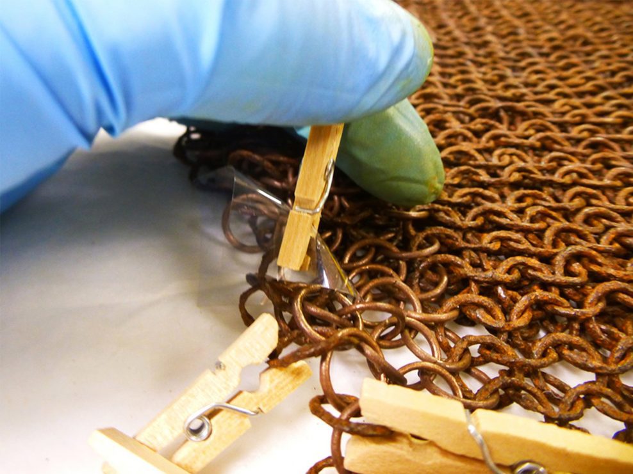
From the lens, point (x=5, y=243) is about 13 cm away.
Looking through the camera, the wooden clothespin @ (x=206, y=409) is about 9 cm away.
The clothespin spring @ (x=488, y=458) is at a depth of 8 cm.
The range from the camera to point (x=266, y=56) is 9 cm.
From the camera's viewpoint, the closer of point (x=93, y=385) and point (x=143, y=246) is point (x=93, y=385).
